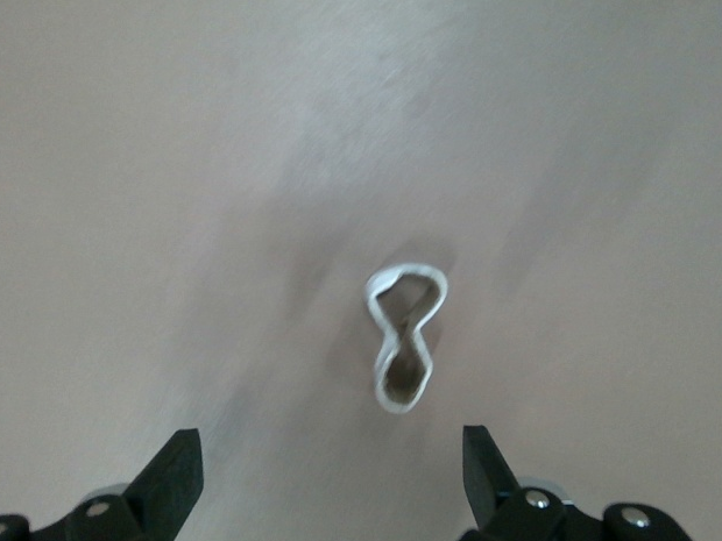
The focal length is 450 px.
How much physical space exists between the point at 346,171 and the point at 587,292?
12.4cm

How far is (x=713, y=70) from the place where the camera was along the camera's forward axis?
7.68 inches

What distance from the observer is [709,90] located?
19.6 centimetres

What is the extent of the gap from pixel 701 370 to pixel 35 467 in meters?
0.323

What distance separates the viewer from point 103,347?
0.678 ft

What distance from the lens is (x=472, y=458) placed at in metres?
0.133

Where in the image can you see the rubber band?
[404, 336]

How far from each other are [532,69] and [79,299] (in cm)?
22.6

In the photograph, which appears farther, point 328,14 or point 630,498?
point 630,498

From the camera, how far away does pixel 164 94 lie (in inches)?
7.58

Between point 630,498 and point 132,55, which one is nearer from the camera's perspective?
point 132,55

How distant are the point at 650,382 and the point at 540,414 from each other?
55mm

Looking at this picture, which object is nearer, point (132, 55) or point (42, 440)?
point (132, 55)

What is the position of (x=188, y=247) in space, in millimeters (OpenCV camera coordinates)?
(-77, -10, 201)

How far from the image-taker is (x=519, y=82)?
19.4 cm

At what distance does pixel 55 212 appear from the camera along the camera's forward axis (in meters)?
0.198

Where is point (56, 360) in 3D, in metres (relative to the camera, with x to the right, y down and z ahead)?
(-0.141, 0.042, 0.207)

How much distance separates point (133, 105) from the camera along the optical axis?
19.3 cm
